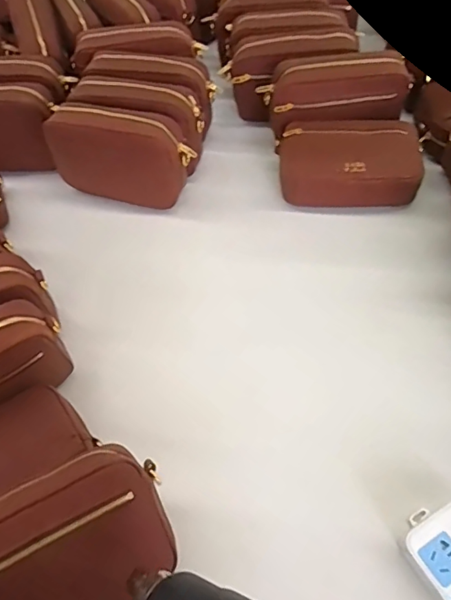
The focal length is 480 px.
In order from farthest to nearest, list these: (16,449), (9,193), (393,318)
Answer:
1. (9,193)
2. (393,318)
3. (16,449)

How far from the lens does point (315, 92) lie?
657 millimetres

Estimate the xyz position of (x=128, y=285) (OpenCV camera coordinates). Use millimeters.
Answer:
(-131, -19, 648)

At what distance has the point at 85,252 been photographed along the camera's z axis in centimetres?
67.3

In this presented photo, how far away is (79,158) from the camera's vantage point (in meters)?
0.67

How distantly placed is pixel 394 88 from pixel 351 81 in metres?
0.06

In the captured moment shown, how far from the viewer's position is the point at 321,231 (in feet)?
2.15

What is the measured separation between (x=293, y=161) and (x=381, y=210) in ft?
0.45

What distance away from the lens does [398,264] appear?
0.61m

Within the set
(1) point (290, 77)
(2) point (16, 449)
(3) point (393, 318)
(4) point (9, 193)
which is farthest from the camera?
(4) point (9, 193)

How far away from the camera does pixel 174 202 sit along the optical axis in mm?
685

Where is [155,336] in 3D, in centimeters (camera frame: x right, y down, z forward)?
(-9.0, 4.6, 61.1)

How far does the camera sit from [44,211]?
0.72 meters

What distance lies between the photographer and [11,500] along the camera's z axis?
1.286ft

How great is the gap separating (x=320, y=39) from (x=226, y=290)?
0.38 meters

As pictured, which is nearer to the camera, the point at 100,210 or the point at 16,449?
the point at 16,449

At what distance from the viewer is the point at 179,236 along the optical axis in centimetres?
68.4

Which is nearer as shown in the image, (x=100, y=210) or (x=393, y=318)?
(x=393, y=318)

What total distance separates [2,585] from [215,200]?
52.6cm

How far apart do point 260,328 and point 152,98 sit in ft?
1.15

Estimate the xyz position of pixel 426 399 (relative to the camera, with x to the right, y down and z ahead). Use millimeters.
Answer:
(230, 114, 546)

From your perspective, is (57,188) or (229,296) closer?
(229,296)

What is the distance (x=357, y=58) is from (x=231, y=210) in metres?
0.27
